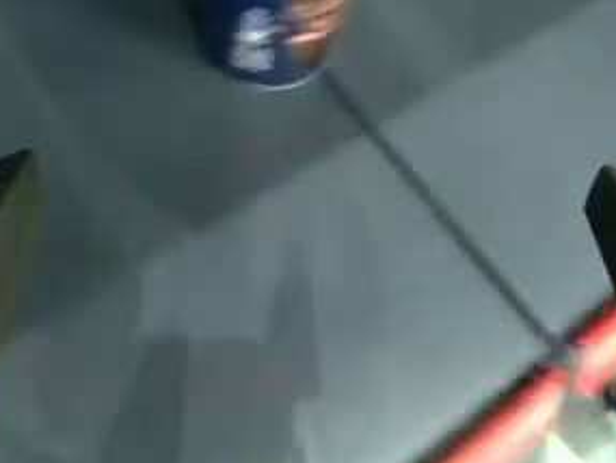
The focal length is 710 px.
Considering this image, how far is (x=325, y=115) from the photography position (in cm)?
31.8

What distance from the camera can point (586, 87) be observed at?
1.133 feet

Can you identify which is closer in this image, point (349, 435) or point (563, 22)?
point (349, 435)

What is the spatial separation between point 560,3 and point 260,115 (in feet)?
0.547

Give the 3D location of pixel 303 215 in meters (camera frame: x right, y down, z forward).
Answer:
(-0.002, -0.007, 0.296)

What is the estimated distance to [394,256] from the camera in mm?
296

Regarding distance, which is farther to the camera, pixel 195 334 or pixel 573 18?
pixel 573 18

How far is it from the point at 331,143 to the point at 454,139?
0.184ft

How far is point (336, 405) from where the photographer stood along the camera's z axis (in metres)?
0.265

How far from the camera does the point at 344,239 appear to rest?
295 millimetres

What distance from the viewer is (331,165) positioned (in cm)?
30.8

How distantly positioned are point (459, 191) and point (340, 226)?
0.056m

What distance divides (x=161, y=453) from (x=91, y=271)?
74mm

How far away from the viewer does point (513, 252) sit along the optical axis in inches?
12.04

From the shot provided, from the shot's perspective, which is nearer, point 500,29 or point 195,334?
point 195,334

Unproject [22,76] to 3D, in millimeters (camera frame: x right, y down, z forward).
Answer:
(-125, -68, 303)

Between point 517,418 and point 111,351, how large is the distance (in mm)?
157

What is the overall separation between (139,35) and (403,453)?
0.214m

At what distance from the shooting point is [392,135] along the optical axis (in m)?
0.319

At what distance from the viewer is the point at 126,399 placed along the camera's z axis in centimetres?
25.3

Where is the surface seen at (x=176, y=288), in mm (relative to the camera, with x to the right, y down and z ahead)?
(-51, 22, 274)
